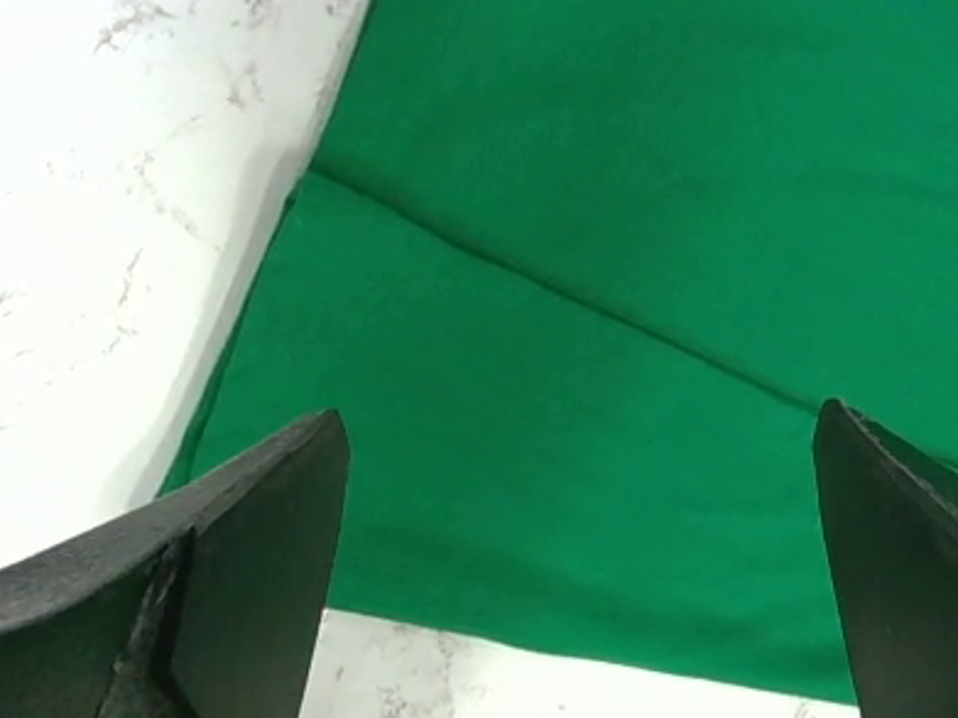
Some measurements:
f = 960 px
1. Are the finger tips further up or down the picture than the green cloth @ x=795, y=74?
The finger tips are further down in the picture.
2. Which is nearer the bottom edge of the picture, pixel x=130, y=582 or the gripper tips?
Pixel x=130, y=582 is closer to the bottom edge than the gripper tips.
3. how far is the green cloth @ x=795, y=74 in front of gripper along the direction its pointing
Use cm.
The approach depth from the fingertips to the green cloth @ x=795, y=74 is about 16.8 centimetres.
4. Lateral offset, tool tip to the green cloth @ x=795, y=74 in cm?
The left/right gap between the gripper fingers and the green cloth @ x=795, y=74 measures 6.7 centimetres to the right.
